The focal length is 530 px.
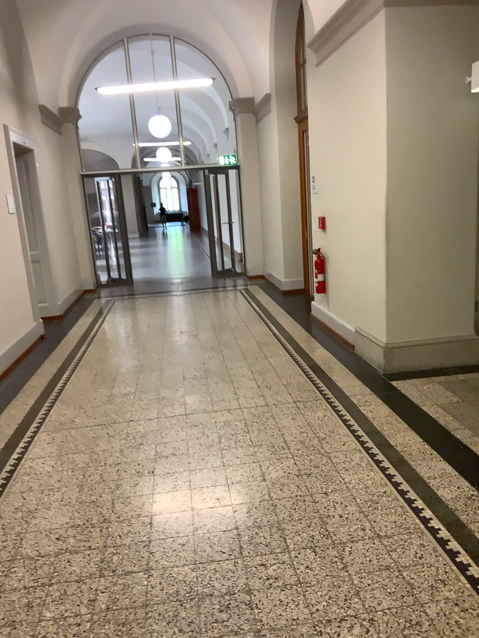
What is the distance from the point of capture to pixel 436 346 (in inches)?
174

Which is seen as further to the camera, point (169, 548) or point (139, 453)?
point (139, 453)

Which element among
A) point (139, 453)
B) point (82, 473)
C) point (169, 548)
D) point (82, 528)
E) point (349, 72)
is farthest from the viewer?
point (349, 72)

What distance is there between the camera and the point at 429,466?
2877mm

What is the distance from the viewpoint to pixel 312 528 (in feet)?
7.92

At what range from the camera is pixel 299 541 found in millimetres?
2334

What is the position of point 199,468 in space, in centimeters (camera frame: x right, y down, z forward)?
(-23, 87, 303)

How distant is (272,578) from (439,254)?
3.07 meters

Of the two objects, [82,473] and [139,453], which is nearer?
[82,473]

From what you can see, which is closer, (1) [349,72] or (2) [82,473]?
(2) [82,473]

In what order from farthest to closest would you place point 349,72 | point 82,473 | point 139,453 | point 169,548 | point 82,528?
point 349,72 → point 139,453 → point 82,473 → point 82,528 → point 169,548

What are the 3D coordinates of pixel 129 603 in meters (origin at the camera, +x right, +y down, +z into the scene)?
(-0.43, 1.10, 2.04)

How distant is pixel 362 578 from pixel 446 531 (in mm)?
496

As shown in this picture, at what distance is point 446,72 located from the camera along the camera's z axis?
13.2 ft

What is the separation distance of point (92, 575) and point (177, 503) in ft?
1.91

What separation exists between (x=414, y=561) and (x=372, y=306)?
273 centimetres

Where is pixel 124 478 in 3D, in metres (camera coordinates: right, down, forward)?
(-0.65, 0.90, 2.97)

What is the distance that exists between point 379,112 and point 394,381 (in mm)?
2116

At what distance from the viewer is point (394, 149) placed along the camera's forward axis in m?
4.07

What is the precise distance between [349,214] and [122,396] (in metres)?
2.62

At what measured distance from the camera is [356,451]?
3100 millimetres

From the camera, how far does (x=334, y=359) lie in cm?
482

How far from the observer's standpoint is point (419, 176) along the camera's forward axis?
4152 mm
